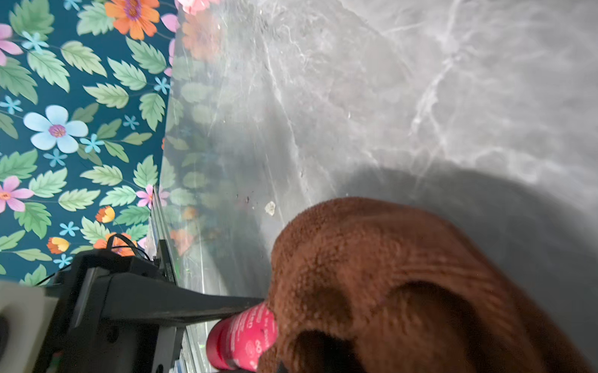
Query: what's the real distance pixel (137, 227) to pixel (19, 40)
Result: 0.403 meters
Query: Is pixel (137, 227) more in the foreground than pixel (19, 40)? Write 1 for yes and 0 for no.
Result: 0
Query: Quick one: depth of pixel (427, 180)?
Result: 0.075 meters
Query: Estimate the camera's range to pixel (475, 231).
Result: 0.064 meters
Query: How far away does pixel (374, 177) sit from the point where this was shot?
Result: 0.089 meters
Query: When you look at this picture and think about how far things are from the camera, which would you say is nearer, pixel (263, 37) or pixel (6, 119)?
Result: pixel (263, 37)
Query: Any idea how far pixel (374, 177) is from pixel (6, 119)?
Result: 0.702 meters
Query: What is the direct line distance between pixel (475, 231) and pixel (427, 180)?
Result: 0.018 meters
